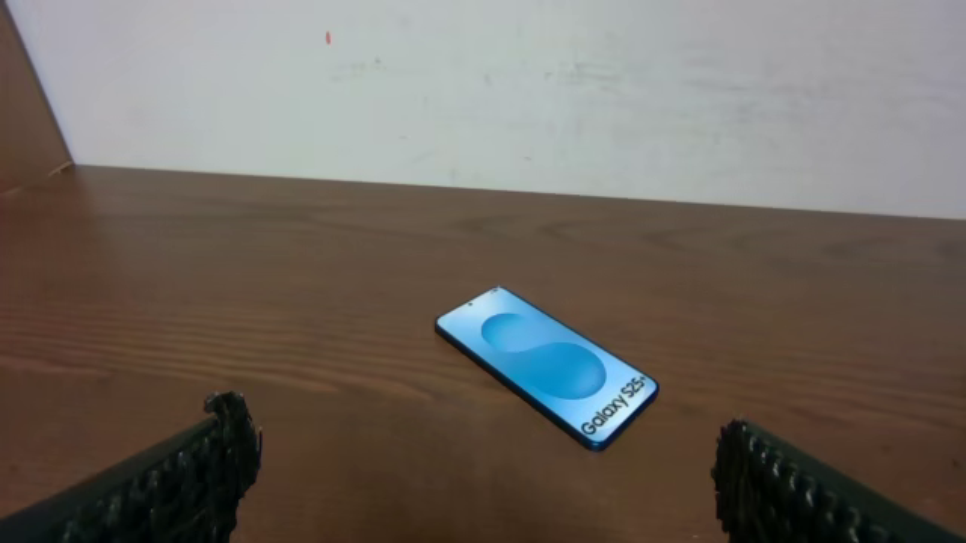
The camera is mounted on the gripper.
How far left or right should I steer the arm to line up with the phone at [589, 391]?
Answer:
2.7 inches right
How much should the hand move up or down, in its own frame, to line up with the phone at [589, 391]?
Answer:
5.6 inches down
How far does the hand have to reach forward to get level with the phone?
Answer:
approximately 7.3 inches
